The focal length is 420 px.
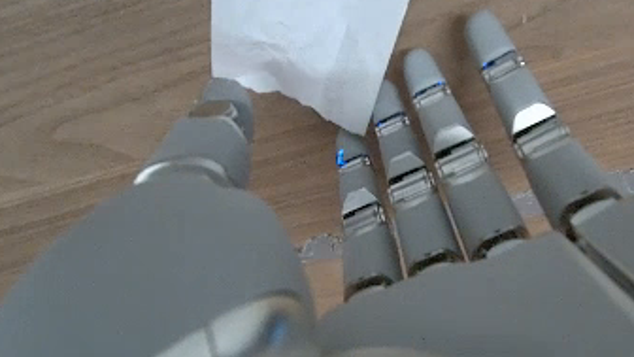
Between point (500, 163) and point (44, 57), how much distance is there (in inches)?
8.37

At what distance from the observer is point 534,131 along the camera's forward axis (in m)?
0.10

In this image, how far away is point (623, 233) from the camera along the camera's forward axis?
0.06 metres

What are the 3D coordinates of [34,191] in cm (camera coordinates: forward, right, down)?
(25.1, -14.5, 0.6)

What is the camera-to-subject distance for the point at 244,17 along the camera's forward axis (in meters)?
0.17

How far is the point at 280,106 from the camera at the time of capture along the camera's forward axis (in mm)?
200

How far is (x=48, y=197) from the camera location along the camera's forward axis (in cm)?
25.2

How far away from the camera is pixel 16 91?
217mm

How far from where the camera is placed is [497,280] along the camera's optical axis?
0.06 m

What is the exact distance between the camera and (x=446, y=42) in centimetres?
17.1

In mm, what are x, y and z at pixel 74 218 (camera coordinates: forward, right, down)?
(259, -130, 20)

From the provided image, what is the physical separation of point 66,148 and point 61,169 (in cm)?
1.4

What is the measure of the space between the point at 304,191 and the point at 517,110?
0.13 meters

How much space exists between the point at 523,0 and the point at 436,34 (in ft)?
0.12

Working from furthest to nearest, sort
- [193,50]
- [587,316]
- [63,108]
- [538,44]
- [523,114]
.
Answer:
[63,108] > [193,50] > [538,44] > [523,114] > [587,316]

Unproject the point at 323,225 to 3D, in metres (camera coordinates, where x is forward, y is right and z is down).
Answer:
(0.238, 0.006, 0.024)

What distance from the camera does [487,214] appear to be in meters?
0.10

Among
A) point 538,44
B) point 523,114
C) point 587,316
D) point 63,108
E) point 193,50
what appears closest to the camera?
point 587,316

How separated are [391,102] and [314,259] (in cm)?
12.1

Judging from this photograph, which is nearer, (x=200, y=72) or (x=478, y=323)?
(x=478, y=323)

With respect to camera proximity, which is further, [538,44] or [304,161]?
[304,161]

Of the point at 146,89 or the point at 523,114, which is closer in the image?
the point at 523,114

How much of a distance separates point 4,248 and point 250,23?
0.21m
